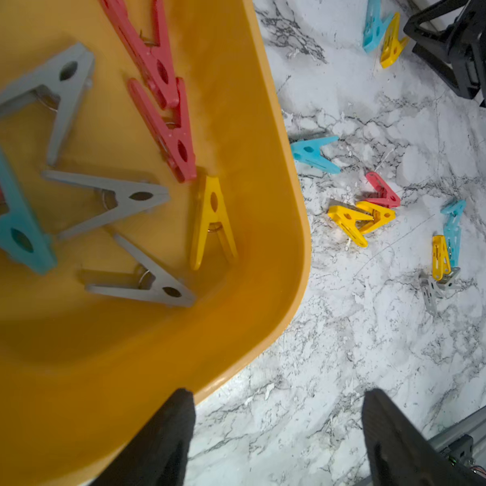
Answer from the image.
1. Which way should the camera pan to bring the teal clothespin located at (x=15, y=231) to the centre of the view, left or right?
Left.
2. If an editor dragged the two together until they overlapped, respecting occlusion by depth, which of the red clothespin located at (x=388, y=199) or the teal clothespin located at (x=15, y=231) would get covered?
The red clothespin.
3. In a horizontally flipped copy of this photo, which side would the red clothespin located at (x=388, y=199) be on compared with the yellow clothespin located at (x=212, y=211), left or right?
Left.
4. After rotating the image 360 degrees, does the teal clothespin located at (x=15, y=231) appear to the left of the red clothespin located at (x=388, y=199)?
Yes.
